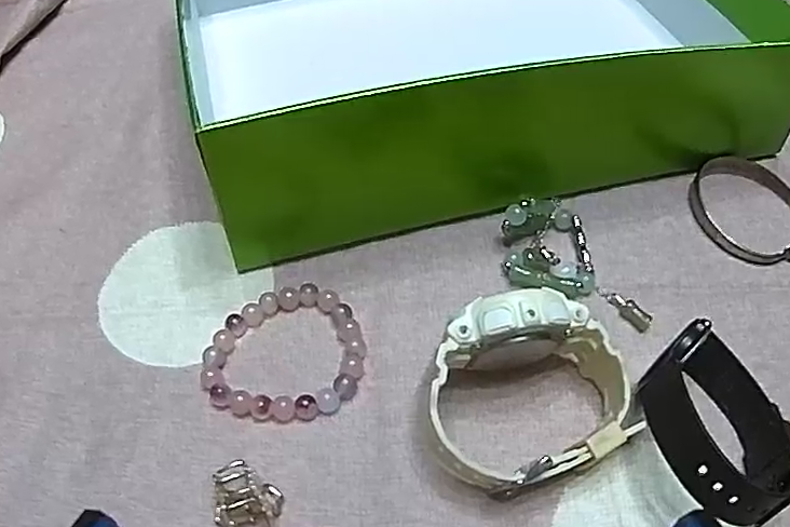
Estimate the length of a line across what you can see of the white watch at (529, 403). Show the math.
Physical size: about 5.9 cm
Edge pixels: (489, 296), (557, 478)
Size in the image = sqrt((557 - 489)^2 + (478 - 296)^2) = 194 px
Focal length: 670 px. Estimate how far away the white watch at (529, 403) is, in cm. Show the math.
Depth = focal length * physical size / size in the image = 670 * 5.9 / 194 = 20.4 cm
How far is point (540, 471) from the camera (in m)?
0.189
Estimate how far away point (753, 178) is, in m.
0.285
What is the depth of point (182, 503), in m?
0.204
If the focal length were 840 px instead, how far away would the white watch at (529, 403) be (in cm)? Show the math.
Depth = focal length * physical size / size in the image = 840 * 5.9 / 194 = 25.5 cm
